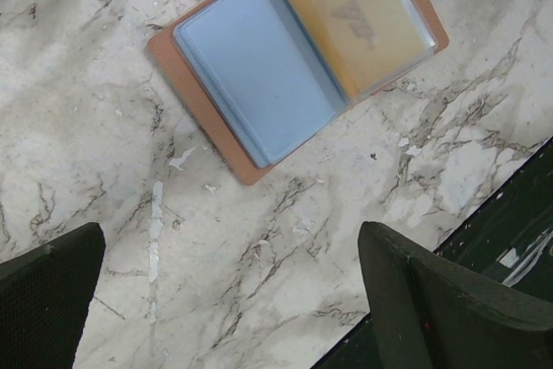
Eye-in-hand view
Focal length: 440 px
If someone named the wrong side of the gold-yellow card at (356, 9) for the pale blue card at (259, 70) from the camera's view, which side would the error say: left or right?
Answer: right
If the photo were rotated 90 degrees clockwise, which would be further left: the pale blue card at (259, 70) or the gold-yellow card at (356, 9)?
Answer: the pale blue card
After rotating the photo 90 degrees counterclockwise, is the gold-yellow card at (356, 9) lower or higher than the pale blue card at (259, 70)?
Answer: higher
